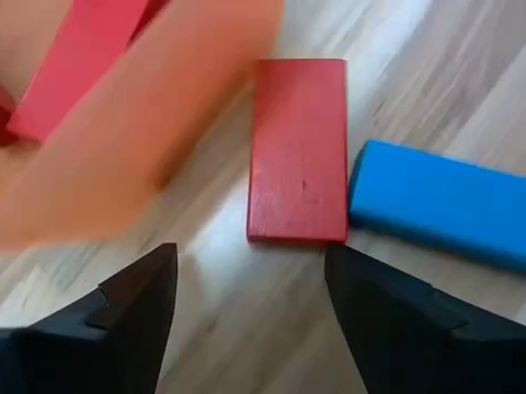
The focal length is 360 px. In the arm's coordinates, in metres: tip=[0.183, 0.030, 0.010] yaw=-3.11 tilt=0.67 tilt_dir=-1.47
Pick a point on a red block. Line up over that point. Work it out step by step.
Red block: at (298, 148)
Where the gripper would land: (249, 266)
Error right in the image ≈ 0.016 m
Error up in the image ≈ 0.033 m
Image right, in the arm's axes = (cos(yaw), sin(yaw)) = (cos(-3.11), sin(-3.11)) = (-1.000, -0.032)
Image up, in the arm's axes = (-sin(yaw), cos(yaw)) = (0.032, -1.000)
Move = error right × image right + error up × image up = 0.016 × (-1.000, -0.032) + 0.033 × (0.032, -1.000) = (-0.015, -0.034) m
Target = tip + move = (0.183, 0.030) + (-0.015, -0.034) = (0.168, -0.004) m
Distance to move = √((-0.015)² + (-0.034)²) = 0.037 m
Already lined up (within 0.02 m)? 0.037 ≥ 0.02, so no
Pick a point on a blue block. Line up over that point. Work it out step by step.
Blue block: at (460, 208)
Where the gripper would land: (249, 266)
Error right in the image ≈ 0.060 m
Error up in the image ≈ 0.013 m
Image right, in the arm's axes = (cos(yaw), sin(yaw)) = (cos(-3.11), sin(-3.11)) = (-1.000, -0.032)
Image up, in the arm's axes = (-sin(yaw), cos(yaw)) = (0.032, -1.000)
Move = error right × image right + error up × image up = 0.060 × (-1.000, -0.032) + 0.013 × (0.032, -1.000) = (-0.060, -0.015) m
Target = tip + move = (0.183, 0.030) + (-0.060, -0.015) = (0.123, 0.015) m
Distance to move = √((-0.060)² + (-0.015)²) = 0.062 m
Already lined up (within 0.02 m)? 0.062 ≥ 0.02, so no
